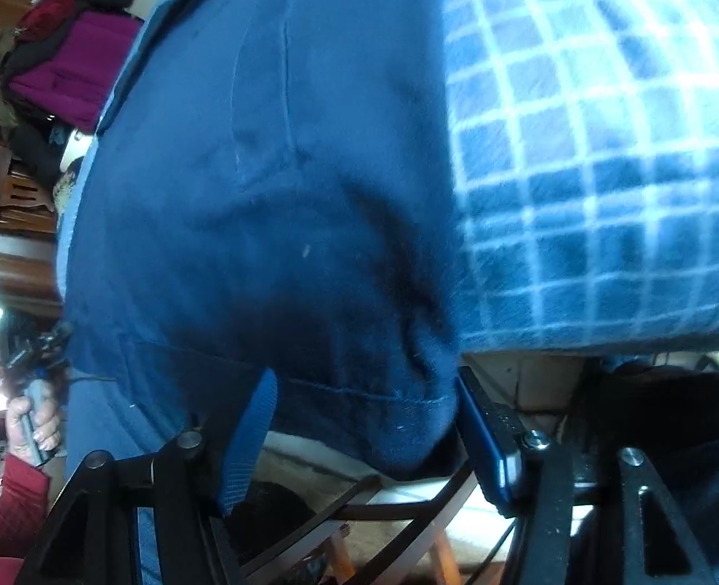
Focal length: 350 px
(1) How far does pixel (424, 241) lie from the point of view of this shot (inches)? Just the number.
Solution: 3.5
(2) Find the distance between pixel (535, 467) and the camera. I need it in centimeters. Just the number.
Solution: 6.3
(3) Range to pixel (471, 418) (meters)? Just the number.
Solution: 0.085
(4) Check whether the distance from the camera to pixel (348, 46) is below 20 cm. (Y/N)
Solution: Y
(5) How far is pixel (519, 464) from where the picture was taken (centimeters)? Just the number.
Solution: 6.4
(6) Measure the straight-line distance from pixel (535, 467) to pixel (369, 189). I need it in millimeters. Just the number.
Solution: 82
